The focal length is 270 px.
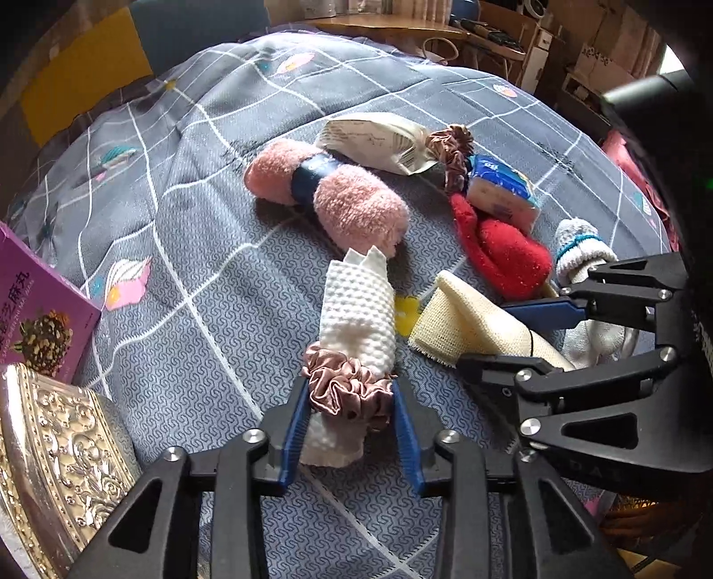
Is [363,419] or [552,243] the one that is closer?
[363,419]

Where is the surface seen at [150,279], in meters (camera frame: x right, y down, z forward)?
(-0.155, -0.025, 0.170)

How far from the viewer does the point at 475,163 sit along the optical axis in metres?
0.177

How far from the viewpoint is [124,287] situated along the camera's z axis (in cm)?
16.6

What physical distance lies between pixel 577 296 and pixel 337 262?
0.134 m

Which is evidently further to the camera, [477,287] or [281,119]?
[281,119]

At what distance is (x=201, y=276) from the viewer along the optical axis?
0.173 metres

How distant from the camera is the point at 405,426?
0.087 metres

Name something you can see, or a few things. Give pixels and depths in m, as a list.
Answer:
- grey quilt (199, 290): 0.168 m
- pink scrunchie (348, 389): 0.107 m
- pink towel (330, 200): 0.148 m
- white roll (358, 320): 0.123 m

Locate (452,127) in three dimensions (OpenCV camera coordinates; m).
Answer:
(0.088, -0.157, 0.184)

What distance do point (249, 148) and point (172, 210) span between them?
0.327 ft

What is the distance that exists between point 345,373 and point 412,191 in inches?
6.32

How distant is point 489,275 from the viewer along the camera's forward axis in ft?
0.516

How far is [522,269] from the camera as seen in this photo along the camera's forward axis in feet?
0.443

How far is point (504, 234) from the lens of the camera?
0.146m

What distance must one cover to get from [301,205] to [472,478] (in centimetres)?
19.6

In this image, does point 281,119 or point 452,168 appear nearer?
point 452,168

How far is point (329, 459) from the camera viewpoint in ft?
0.368
